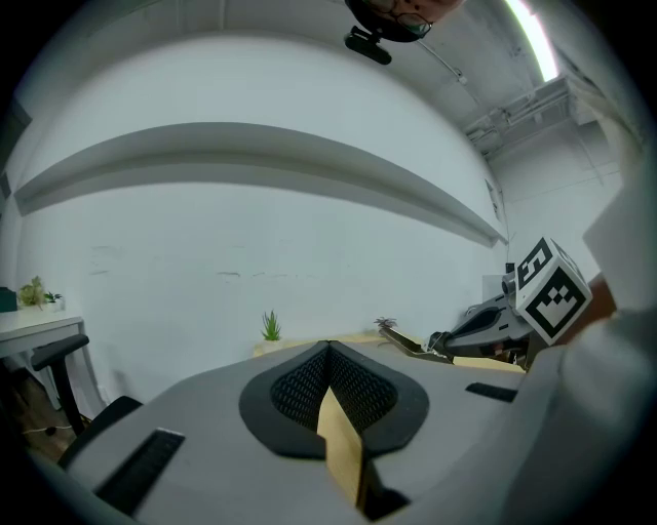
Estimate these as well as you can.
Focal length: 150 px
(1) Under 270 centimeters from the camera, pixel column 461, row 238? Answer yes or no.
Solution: yes
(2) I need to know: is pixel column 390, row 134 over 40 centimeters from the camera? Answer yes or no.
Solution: yes
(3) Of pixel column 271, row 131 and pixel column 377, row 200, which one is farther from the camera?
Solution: pixel column 377, row 200
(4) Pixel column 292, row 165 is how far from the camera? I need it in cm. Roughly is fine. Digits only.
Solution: 60
